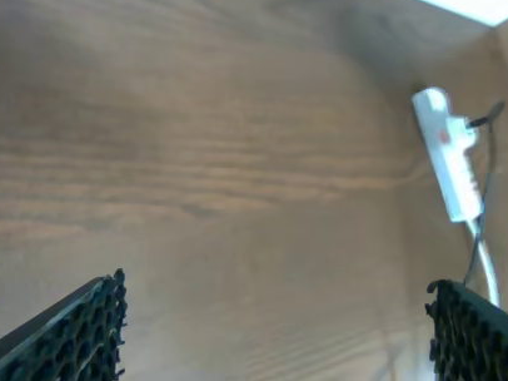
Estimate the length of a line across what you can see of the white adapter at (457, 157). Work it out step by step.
Physical span ≈ 20.4 cm
Edge pixels: (435, 88), (476, 216)
Span in the image = √((476 − 435)² + (216 − 88)²) = 134 px
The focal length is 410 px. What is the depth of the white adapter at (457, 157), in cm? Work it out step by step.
Distance from the camera = focal length × physical span ÷ span in the image = 410 × 20.4 ÷ 134 = 62.4 cm
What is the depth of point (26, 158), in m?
0.297
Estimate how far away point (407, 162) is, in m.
0.586
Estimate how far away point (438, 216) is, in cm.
59.2
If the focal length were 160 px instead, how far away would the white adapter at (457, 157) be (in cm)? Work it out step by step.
Distance from the camera = focal length × physical span ÷ span in the image = 160 × 20.4 ÷ 134 = 24.4 cm
